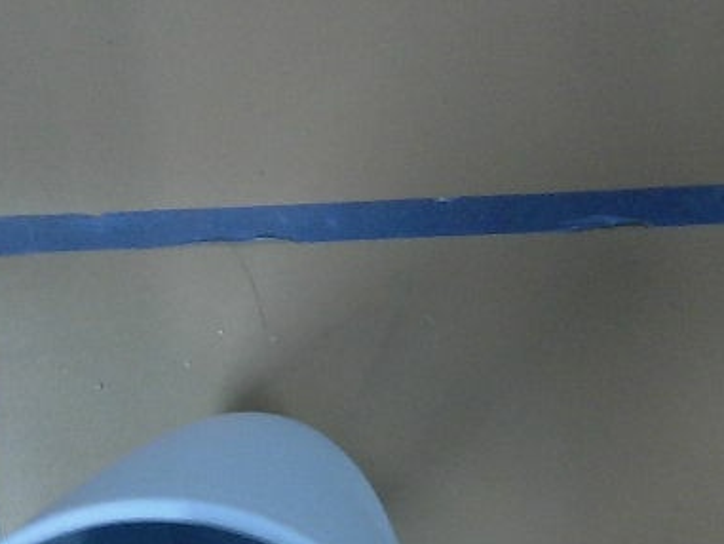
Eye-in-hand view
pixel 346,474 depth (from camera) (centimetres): 21.2
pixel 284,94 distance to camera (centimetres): 22.5
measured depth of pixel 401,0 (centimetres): 22.3
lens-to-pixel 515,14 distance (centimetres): 22.3
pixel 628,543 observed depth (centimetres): 23.5
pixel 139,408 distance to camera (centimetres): 23.3
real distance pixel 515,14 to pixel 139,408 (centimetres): 13.9
